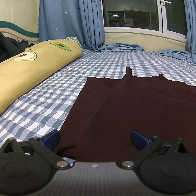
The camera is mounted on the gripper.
Prompt: What distance separates the point at (142, 49) from the camera? (Unit: millimetres)
Response: about 1217 millimetres

Prompt: I want to know how far the yellow avocado-print bolster at (18, 72) is from the camera. (Unit: millimetres)
Response: about 304 millimetres

Prompt: What's the depth of the point at (138, 189) in this frame? (Unit: millimetres)
Response: about 36 millimetres

